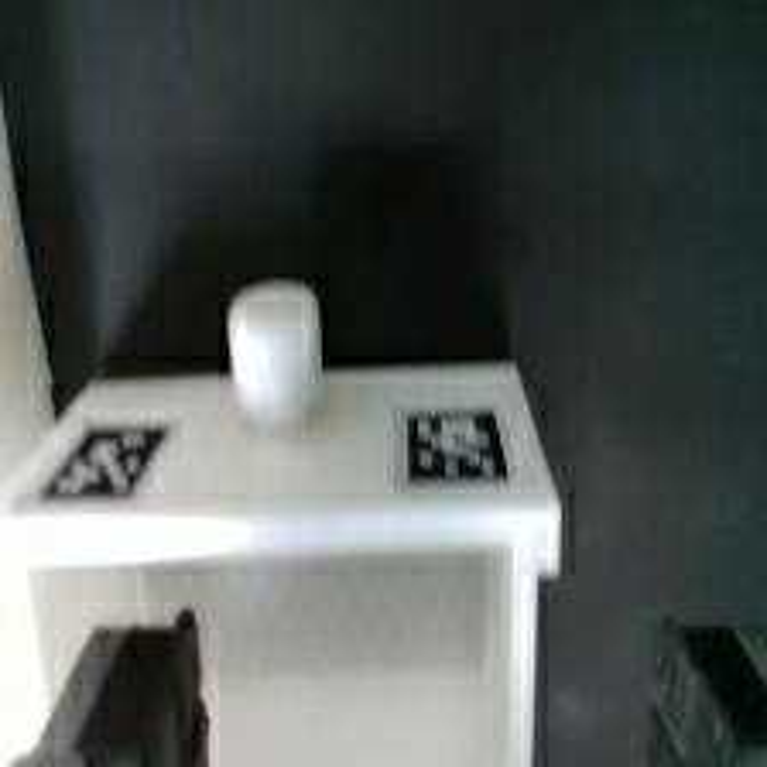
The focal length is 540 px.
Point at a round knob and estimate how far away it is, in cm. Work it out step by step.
Position in the image: (275, 347)
Edge pixels: (231, 352), (320, 352)
Apparent size = 320 − 231 = 89 px
Real size ≈ 1.9 cm
Distance from the camera = focal length × real size / apparent size = 540 × 1.9 / 89 = 11.5 cm
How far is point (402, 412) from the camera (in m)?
0.128
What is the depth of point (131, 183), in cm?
13.6
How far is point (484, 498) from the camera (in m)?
0.107
